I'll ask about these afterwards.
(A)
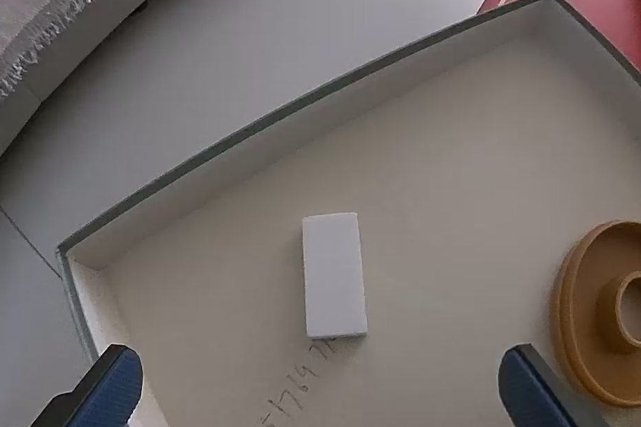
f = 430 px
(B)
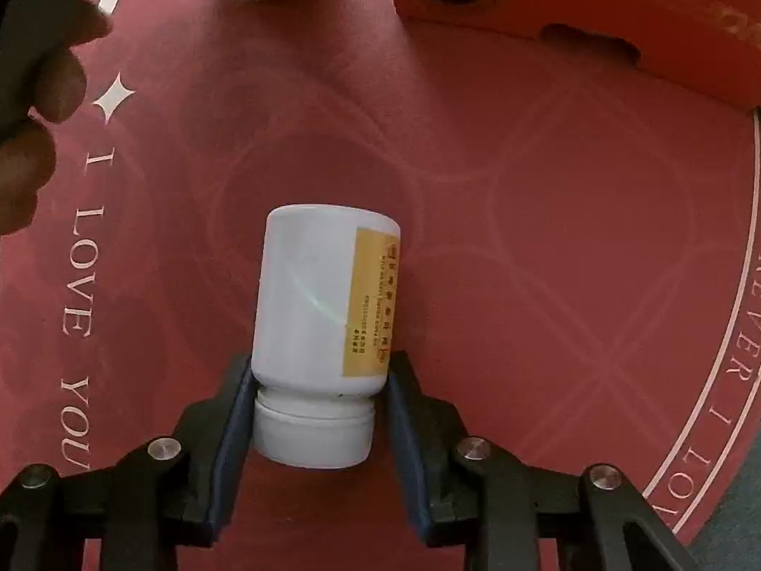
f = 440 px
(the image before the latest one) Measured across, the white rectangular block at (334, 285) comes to 2 centimetres.
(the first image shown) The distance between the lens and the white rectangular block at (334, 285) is 16 centimetres.
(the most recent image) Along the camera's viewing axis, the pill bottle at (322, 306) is 9 centimetres out.
